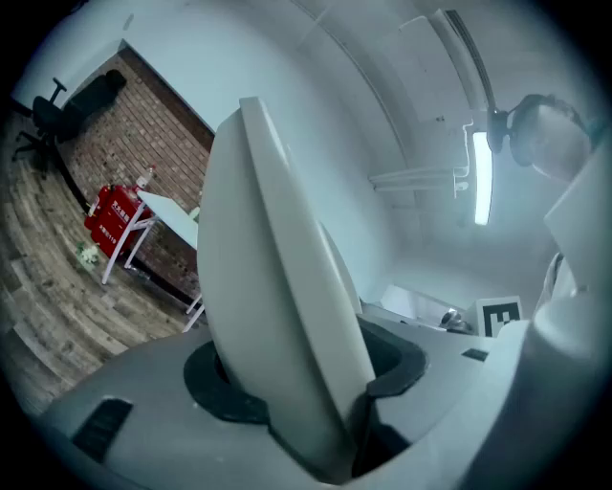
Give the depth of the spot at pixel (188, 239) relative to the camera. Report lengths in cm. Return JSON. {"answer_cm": 66.7}
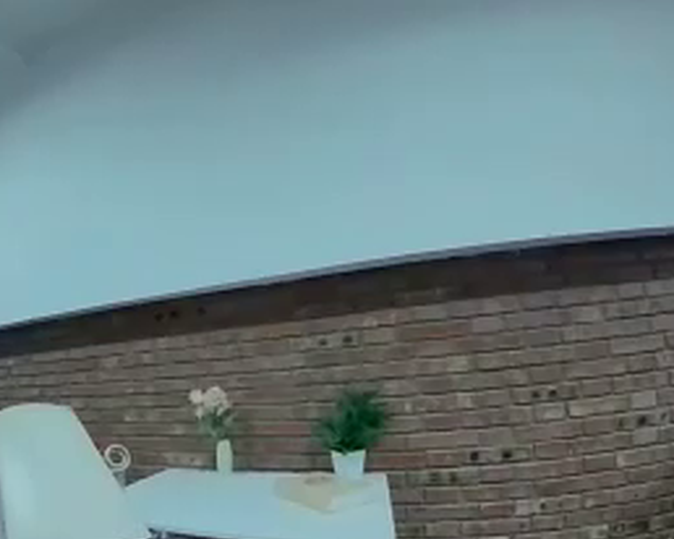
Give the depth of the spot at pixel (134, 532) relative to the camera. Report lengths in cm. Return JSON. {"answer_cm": 10.4}
